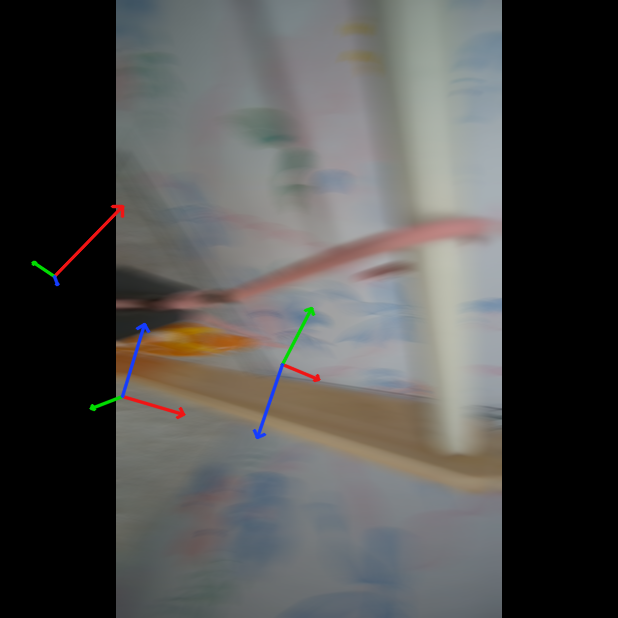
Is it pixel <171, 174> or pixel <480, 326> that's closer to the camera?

pixel <480, 326>

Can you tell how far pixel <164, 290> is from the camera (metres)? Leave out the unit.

0.076

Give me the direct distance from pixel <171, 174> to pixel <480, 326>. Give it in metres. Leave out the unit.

0.577

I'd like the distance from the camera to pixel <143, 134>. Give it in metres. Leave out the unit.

0.382

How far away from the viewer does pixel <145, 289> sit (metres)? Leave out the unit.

0.068

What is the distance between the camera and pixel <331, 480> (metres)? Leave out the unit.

0.430

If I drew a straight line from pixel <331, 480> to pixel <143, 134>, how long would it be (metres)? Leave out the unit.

0.729

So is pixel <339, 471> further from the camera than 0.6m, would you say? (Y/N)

N.

